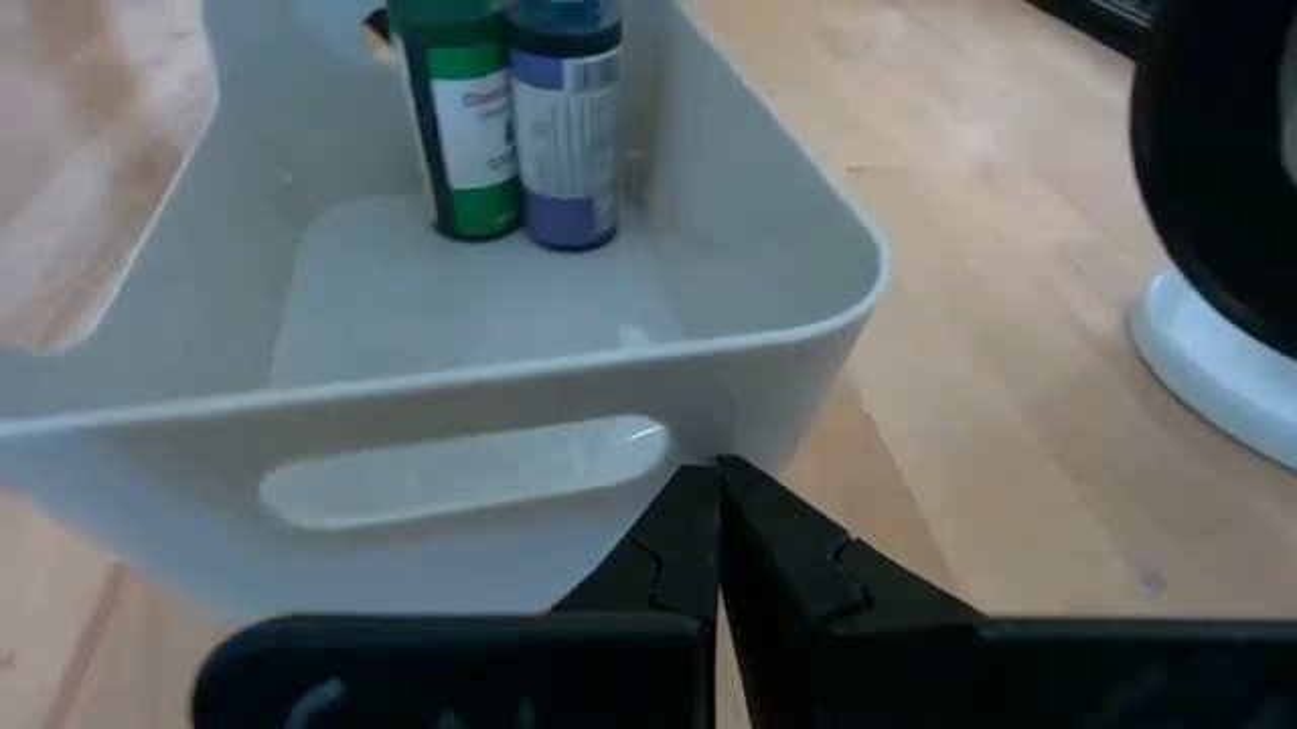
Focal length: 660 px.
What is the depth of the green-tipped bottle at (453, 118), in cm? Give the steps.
Real size ≈ 2.9 cm
Edges: (417, 122), (512, 114)
Size in the image = √((512 − 417)² + (122 − 114)²) = 95 px
Depth = focal length × real size / size in the image = 660 × 2.9 / 95 = 20.1 cm
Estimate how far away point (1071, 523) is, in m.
0.169
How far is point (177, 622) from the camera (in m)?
0.138
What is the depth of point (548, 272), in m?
0.230
